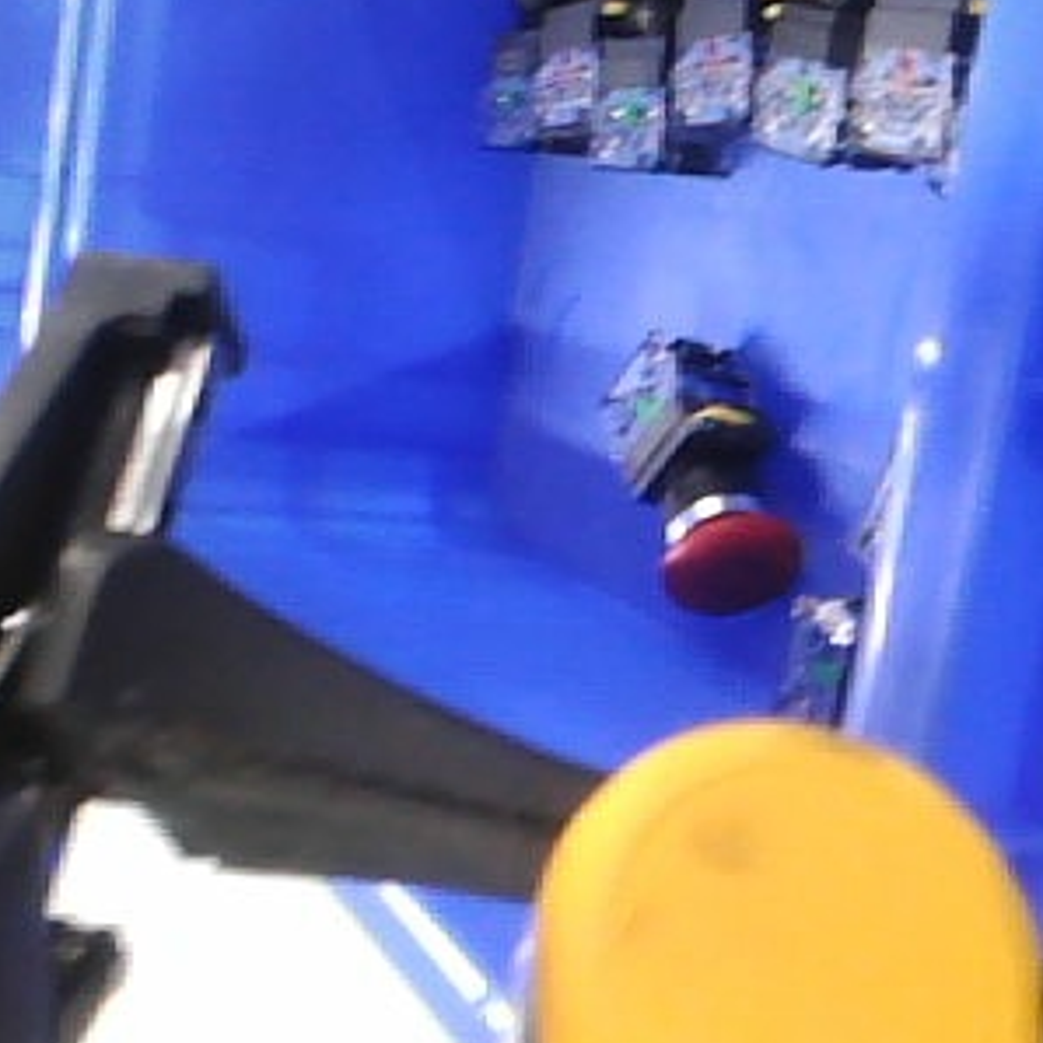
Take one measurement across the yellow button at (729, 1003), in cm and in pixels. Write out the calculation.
Physical span ~ 3.3 cm
Edge pixels: (538, 1018), (1037, 981)
Span in pixels = sqrt((1037 - 538)**2 + (1018 - 981)**2) = 500 px
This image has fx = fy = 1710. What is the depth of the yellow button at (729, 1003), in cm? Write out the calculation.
Depth = focal length * physical span / span in pixels = 1710 * 3.3 / 500 = 11.3 cm
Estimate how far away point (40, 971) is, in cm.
11.5
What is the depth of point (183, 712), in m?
0.162
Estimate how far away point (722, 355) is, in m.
0.470
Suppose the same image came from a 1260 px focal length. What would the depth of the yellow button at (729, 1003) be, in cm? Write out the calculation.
Depth = focal length * physical span / span in pixels = 1260 * 3.3 / 500 = 8.3 cm
